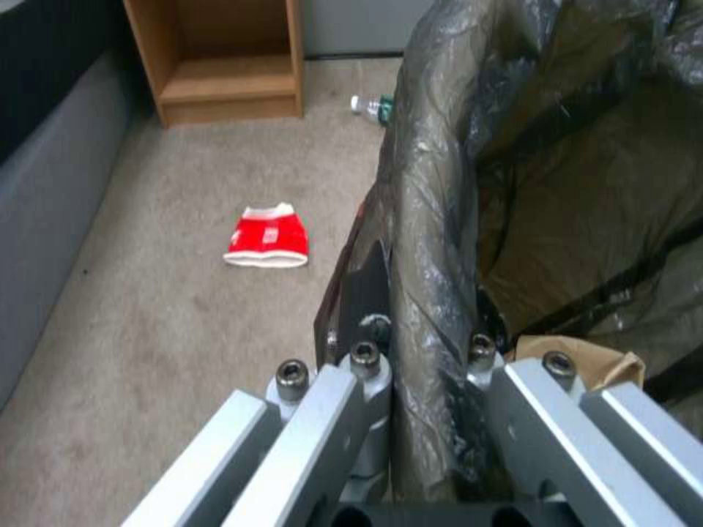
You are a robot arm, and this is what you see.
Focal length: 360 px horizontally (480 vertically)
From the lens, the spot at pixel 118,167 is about 864 mm away.
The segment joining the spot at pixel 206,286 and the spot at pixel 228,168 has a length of 294 mm.
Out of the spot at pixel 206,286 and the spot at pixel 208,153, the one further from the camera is the spot at pixel 208,153.
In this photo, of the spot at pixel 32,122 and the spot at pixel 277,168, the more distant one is the spot at pixel 277,168.
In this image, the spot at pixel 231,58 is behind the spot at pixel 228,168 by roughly 199 mm.
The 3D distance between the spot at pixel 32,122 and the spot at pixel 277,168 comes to 442 mm.
